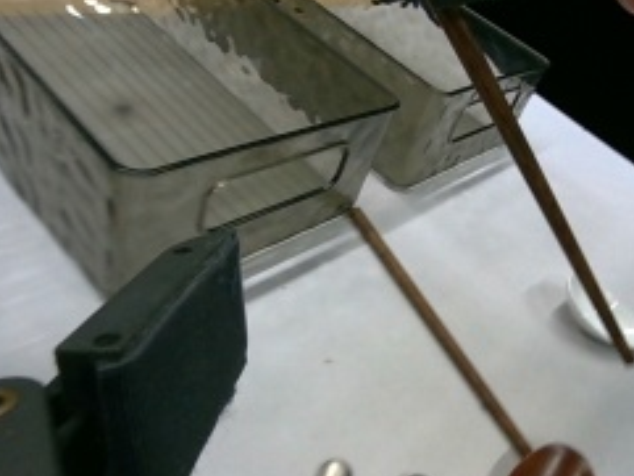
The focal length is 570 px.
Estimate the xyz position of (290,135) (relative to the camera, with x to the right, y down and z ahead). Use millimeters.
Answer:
(-10, -44, 248)

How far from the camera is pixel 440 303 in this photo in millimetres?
307

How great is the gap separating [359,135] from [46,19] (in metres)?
0.25

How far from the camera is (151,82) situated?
1.247ft

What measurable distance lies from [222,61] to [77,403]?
35.4 centimetres

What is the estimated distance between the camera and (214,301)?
9.0cm

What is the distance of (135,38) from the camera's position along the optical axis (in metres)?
0.41

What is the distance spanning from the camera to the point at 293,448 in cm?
23.1

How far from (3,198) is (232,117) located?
14.1 centimetres

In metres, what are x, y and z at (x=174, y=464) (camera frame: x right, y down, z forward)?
(-0.018, 0.029, 0.079)

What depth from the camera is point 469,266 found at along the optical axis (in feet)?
1.10

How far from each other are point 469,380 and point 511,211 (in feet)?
0.53

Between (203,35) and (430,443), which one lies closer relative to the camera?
(430,443)

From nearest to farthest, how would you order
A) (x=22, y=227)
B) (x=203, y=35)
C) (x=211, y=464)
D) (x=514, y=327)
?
(x=211, y=464), (x=22, y=227), (x=514, y=327), (x=203, y=35)

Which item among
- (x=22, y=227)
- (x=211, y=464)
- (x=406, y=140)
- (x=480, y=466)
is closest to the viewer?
(x=211, y=464)

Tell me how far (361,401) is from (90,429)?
195mm

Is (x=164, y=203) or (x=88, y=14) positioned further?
(x=88, y=14)

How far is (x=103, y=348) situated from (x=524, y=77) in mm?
383

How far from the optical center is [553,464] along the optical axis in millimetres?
225

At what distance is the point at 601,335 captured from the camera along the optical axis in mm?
314

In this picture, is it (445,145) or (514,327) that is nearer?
(514,327)

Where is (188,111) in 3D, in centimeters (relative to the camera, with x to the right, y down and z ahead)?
(-7.8, -7.9, 37.0)

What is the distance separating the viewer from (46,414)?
0.210 feet
